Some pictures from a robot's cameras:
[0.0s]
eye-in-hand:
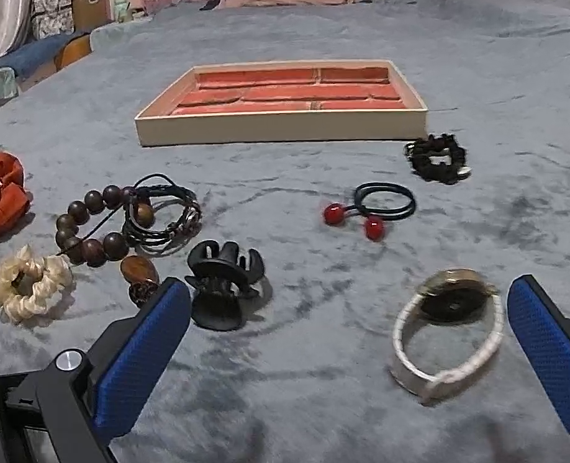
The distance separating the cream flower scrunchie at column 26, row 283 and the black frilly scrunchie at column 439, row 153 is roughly 40.0 centimeters.
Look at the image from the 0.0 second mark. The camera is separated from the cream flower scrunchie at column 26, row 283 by 24.7 centimeters.
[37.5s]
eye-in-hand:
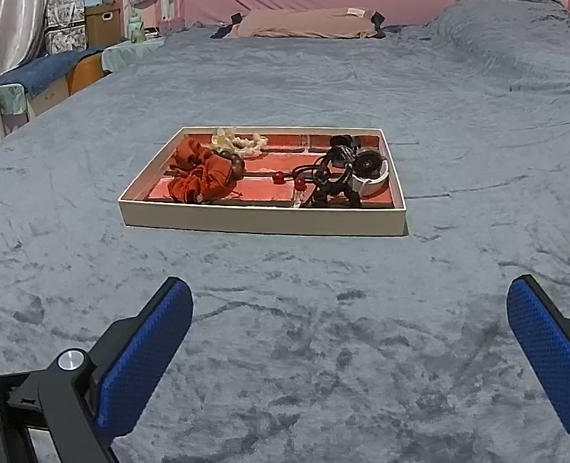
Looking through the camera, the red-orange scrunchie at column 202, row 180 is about 47.6 centimeters away.
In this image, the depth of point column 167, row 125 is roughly 72.1 centimeters.
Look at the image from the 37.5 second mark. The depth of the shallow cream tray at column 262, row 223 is 41.6 centimeters.
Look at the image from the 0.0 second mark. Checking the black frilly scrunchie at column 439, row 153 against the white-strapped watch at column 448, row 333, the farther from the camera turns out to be the black frilly scrunchie.
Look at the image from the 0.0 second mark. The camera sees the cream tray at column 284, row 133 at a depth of 41.0 centimeters.
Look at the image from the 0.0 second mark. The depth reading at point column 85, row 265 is 28.0 centimeters.
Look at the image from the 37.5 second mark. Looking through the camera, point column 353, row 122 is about 69.4 centimeters away.
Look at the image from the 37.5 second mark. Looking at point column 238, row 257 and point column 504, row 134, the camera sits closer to point column 238, row 257.
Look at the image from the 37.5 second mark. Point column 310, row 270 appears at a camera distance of 37.3 centimeters.
